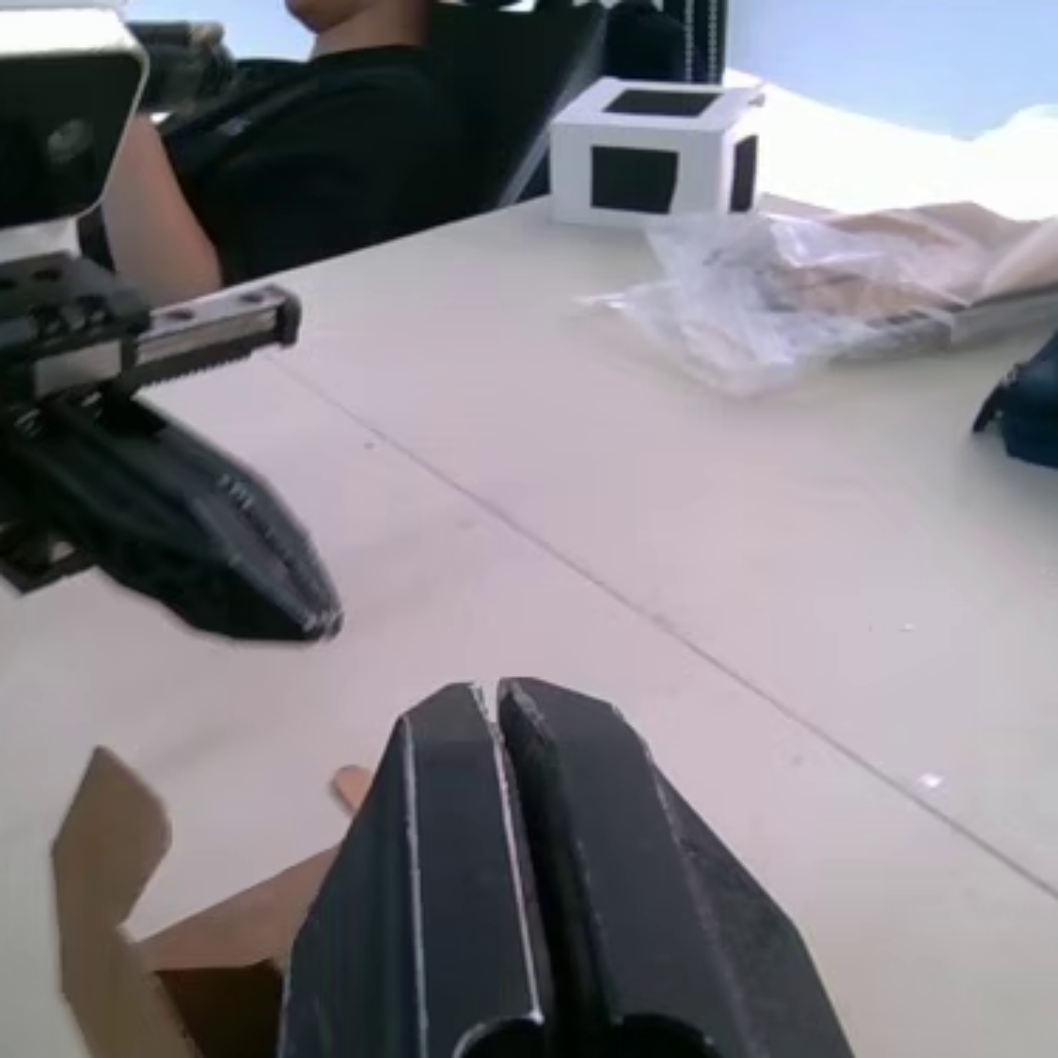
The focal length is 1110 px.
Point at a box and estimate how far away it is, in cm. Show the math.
Position in the image: (644, 148)
Edges: (550, 148), (758, 161)
Apparent span = √((758 - 550)² + (161 - 148)²) = 208 px
Actual span ≈ 11.9 cm
Depth = focal length × actual span / apparent span = 1110 × 11.9 / 208 = 63.5 cm
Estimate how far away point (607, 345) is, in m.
0.541
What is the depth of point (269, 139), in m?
0.846
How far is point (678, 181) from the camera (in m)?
0.612
